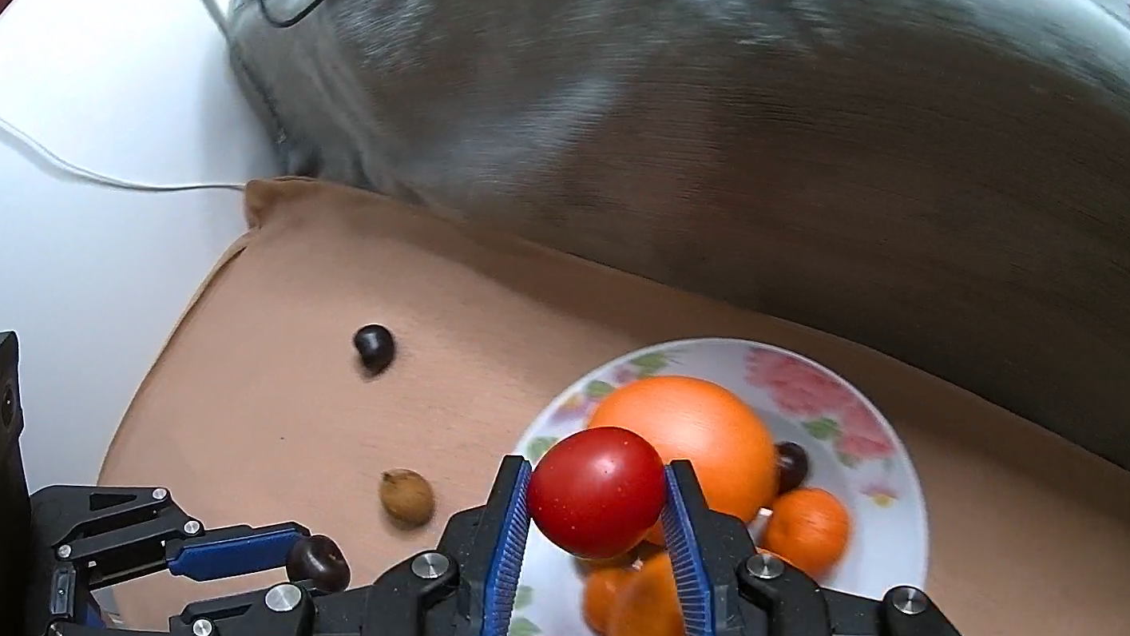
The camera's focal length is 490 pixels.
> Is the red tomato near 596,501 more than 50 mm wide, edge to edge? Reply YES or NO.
NO.
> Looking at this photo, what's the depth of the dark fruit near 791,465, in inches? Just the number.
7.3
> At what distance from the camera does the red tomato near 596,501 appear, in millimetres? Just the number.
104
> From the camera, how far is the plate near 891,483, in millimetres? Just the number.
168
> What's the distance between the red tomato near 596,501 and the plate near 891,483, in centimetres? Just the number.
13.8
